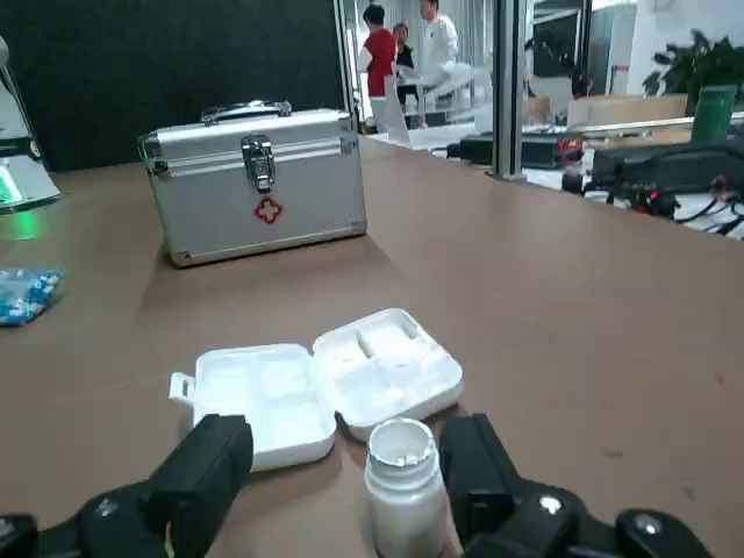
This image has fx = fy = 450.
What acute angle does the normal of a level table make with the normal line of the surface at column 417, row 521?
Approximately 88°.

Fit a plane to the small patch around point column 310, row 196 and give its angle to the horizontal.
Approximately 89°.

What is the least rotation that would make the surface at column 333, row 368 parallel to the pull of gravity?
Approximately 82°.

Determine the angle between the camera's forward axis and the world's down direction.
Approximately 67°.

